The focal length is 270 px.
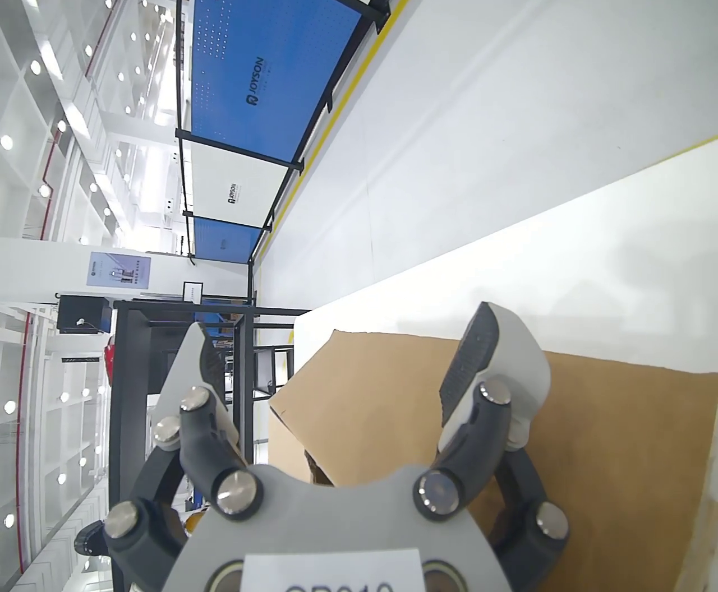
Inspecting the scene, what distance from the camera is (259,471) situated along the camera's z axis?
65mm

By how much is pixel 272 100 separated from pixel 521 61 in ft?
6.180

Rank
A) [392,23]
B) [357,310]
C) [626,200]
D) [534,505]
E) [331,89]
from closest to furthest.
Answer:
[534,505] < [626,200] < [357,310] < [392,23] < [331,89]

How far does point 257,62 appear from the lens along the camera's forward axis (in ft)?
5.785

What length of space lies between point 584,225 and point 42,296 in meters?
4.659

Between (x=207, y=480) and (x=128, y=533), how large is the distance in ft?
0.072

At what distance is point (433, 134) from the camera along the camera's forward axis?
120.7cm

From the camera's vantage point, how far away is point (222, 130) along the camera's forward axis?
229.4 centimetres

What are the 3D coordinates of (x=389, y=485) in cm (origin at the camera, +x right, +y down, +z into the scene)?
(0.9, 4.2, 6.2)

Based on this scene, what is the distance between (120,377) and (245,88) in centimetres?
220.9

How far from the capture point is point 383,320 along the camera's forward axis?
0.392 metres

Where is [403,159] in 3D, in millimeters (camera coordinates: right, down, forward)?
(286, -749, 1399)

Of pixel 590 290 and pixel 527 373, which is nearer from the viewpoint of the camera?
pixel 527 373

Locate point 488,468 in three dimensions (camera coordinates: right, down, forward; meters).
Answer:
(0.033, 0.039, 0.063)

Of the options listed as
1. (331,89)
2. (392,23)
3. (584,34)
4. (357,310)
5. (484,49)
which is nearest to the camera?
(357,310)

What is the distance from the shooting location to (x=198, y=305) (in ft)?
2.542

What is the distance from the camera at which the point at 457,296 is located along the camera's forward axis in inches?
10.73

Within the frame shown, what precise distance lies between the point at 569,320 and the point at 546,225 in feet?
0.238

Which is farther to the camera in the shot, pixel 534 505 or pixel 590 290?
pixel 590 290

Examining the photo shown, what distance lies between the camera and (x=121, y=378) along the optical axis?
69.7 cm

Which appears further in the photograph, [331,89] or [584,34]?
[331,89]

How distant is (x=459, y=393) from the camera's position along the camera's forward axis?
86 millimetres

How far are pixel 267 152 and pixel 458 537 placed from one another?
3.040m
